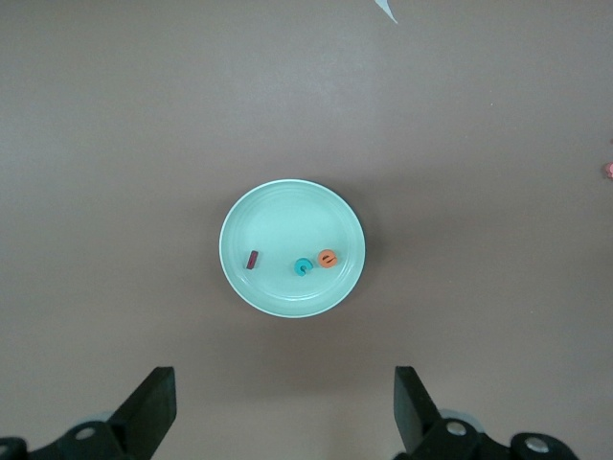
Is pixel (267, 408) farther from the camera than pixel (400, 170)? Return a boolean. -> True
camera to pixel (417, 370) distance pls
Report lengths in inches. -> Close to 22.6 inches.
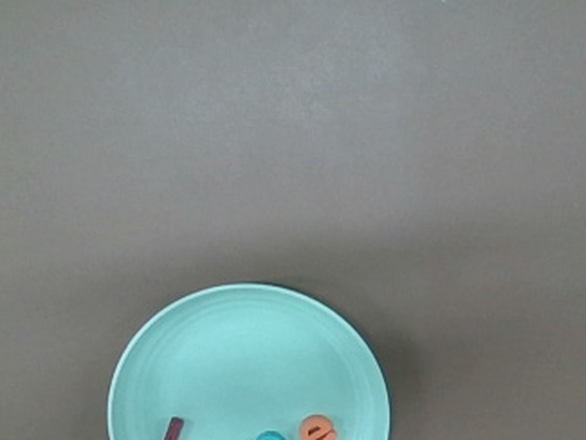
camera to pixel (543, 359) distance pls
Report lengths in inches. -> Close to 19.5 inches.
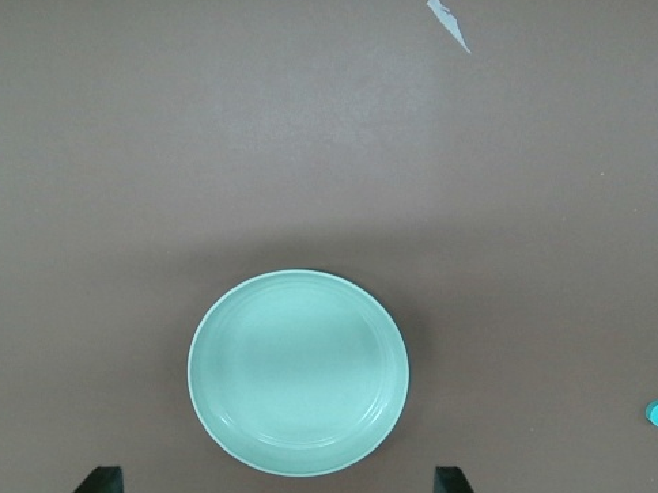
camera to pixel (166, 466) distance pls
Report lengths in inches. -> Close to 19.6 inches.
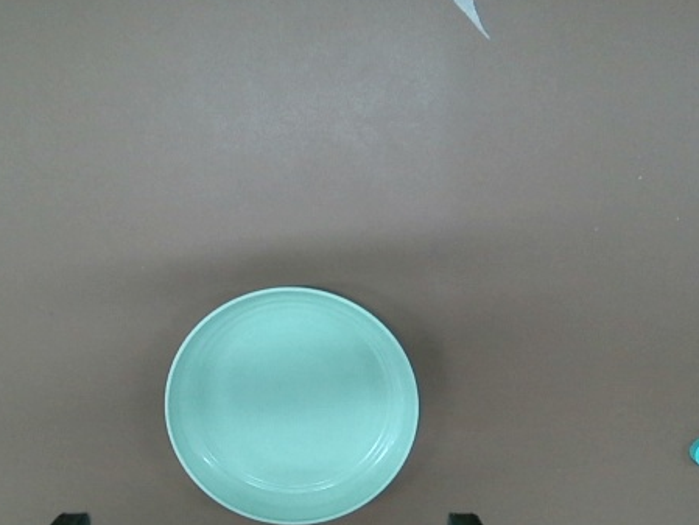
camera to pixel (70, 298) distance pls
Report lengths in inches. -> Close to 18.2 inches.
